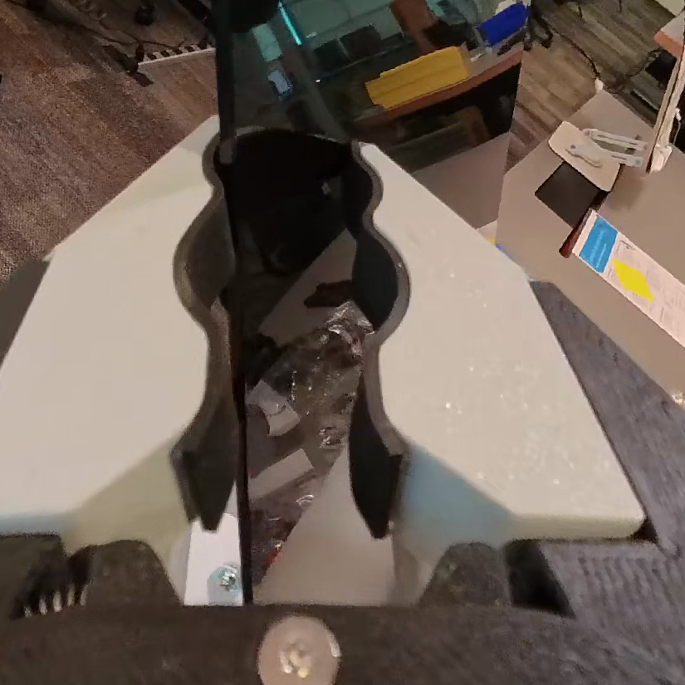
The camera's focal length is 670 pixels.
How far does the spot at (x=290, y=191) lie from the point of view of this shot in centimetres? 13.0 cm
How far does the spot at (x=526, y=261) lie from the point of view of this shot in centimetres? 108.4 cm
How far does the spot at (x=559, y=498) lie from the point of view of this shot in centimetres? 7.2 cm
